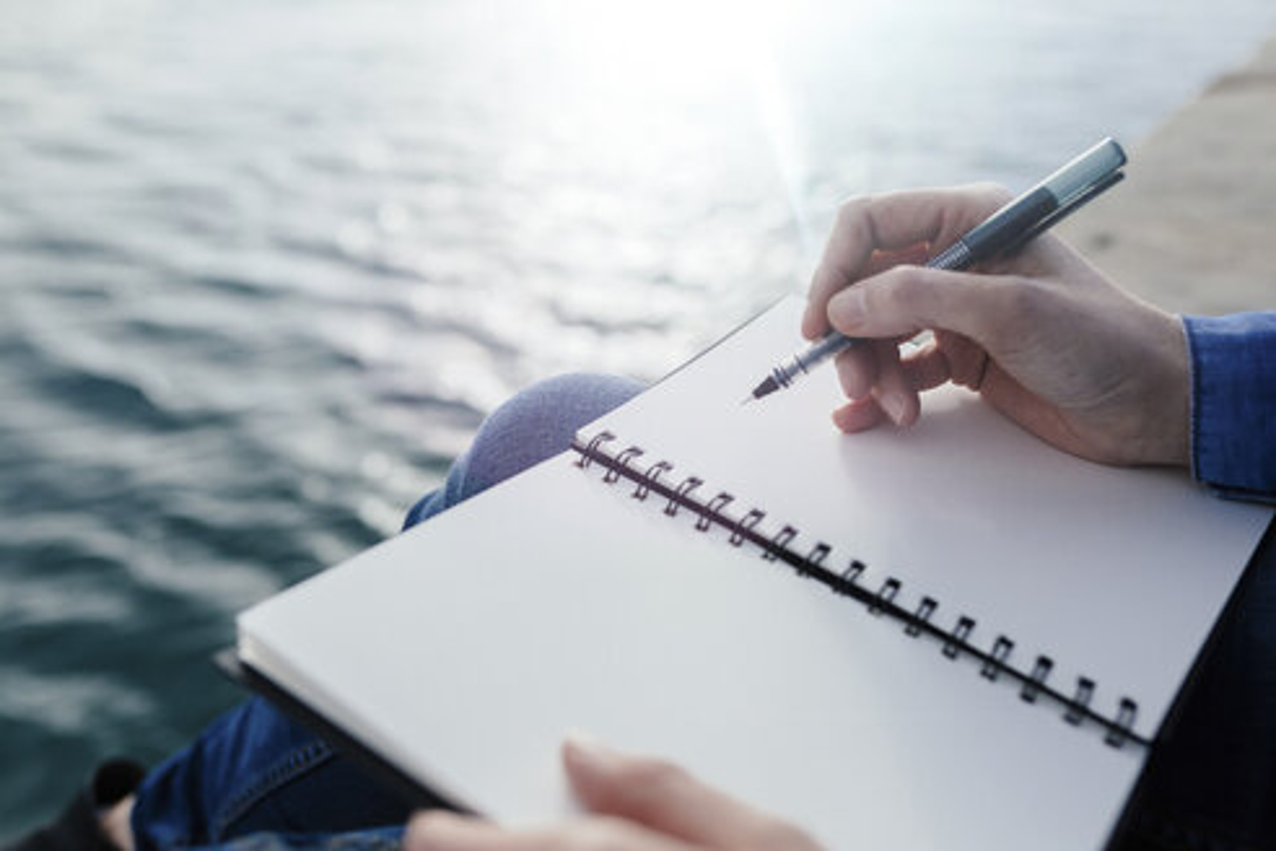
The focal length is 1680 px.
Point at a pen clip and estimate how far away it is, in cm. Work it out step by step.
Position in the image: (1067, 211)
Opposite edges: (1004, 255), (1124, 172)
Span in the image = sqrt((1124 - 1004)^2 + (255 - 172)^2) = 146 px
Real span: about 4.4 cm
Distance = focal length * real span / span in the image = 1680 * 4.4 / 146 = 50.6 cm
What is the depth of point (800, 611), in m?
0.424
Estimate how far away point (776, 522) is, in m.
0.450
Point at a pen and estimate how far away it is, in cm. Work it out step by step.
Position in the image: (986, 242)
Opposite edges: (745, 400), (1124, 151)
Span in the image = sqrt((1124 - 745)^2 + (400 - 151)^2) = 453 px
Real span: about 13.7 cm
Distance = focal length * real span / span in the image = 1680 * 13.7 / 453 = 50.8 cm
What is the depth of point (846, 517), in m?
0.454
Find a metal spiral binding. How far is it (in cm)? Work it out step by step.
Position in the image: (854, 590)
Opposite edges: (579, 439), (1145, 740)
Span in the image = sqrt((1145 - 579)^2 + (740 - 439)^2) = 641 px
Real span: about 16.5 cm
Distance = focal length * real span / span in the image = 1680 * 16.5 / 641 = 43.2 cm
